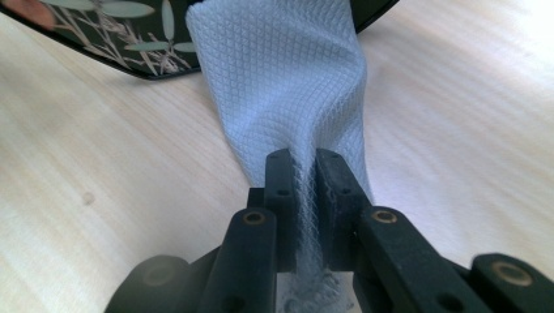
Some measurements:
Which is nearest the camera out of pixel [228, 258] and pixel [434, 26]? Pixel [228, 258].
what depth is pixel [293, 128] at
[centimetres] 9.7 cm.
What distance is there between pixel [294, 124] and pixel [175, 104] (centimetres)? 7.3 cm.
